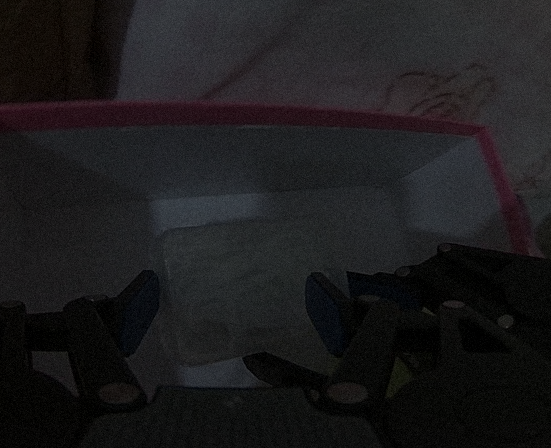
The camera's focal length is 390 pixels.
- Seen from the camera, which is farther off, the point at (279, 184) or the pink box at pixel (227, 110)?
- The point at (279, 184)
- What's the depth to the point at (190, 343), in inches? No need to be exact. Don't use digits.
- Five inches
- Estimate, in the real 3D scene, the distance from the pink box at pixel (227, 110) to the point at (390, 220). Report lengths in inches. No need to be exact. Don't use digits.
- Eight inches
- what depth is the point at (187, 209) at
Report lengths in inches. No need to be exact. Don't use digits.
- Nine inches
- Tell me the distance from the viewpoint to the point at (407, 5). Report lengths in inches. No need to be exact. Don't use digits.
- Six inches
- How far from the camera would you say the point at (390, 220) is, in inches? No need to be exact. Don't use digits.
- Twelve inches
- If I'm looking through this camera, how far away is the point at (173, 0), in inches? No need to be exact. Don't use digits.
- Five inches
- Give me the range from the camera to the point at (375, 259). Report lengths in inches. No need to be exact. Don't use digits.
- Eleven inches
